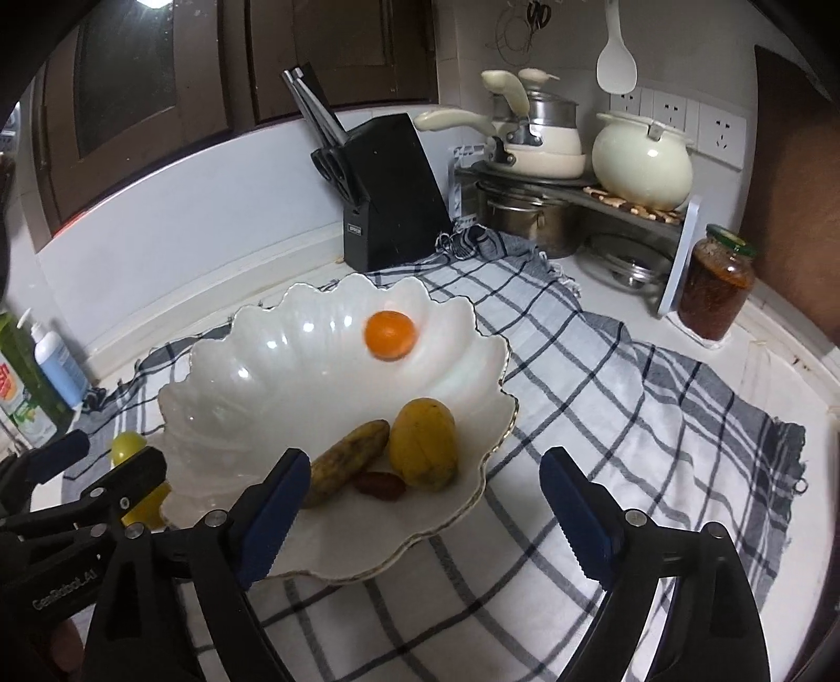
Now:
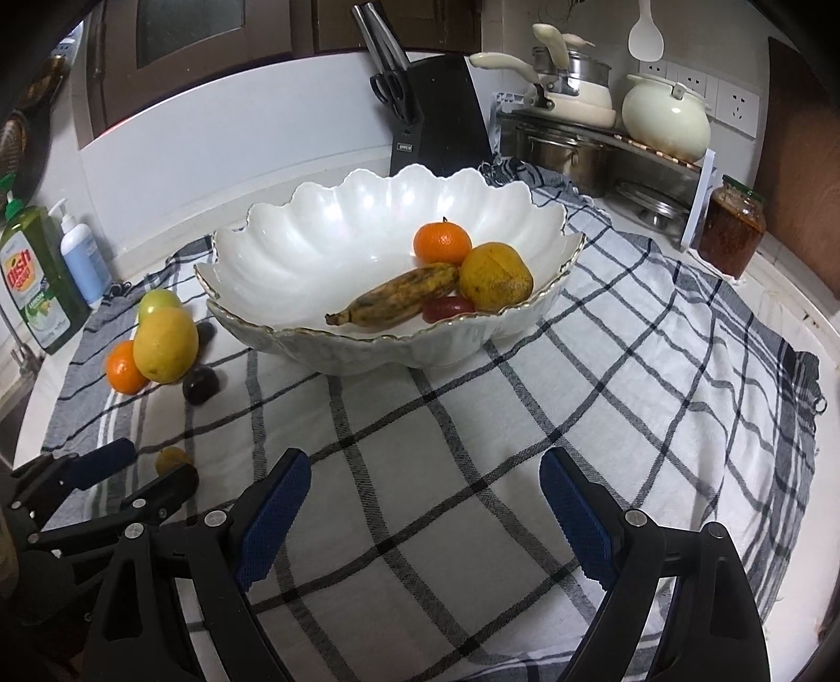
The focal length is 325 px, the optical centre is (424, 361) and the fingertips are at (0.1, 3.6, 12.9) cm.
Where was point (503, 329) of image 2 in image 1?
[422, 530]
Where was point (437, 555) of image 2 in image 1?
out of view
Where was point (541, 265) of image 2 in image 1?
[472, 428]
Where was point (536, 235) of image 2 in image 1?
[476, 376]
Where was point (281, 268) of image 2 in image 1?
[230, 413]
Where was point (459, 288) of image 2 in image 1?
[388, 459]
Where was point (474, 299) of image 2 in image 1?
[401, 479]
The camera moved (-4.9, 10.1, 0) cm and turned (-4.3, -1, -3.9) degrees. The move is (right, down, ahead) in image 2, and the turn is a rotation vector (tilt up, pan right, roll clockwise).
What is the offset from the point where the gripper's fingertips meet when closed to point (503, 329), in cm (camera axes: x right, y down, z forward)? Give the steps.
Same point in image 1: (422, 530)
Lens distortion: too large to triangulate
Depth ≈ 16.2 cm
Right of the camera = (x − centre x) × depth ÷ focal length = (503 − 424) × 16.2 ÷ 325 = 3.9 cm
Down from the camera = (y − centre y) × depth ÷ focal length = (329 − 361) × 16.2 ÷ 325 = -1.6 cm
From the fingertips = (right, down, depth) − fingertips = (3.9, -1.6, 16.2) − (0.1, 3.6, 12.9) = (3.8, -5.2, 3.3) cm
Between the fingers? no
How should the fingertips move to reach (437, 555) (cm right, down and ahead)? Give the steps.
Same point in image 1: out of view, so can't triangulate
Depth ≈ 12.7 cm
Right of the camera ≈ 0.6 cm
Down from the camera ≈ 8.7 cm
From the fingertips = (right, down, depth) − fingertips = (0.6, 8.7, 12.7) − (0.1, 3.6, 12.9) = (0.5, 5.1, -0.2) cm
Between the fingers? no
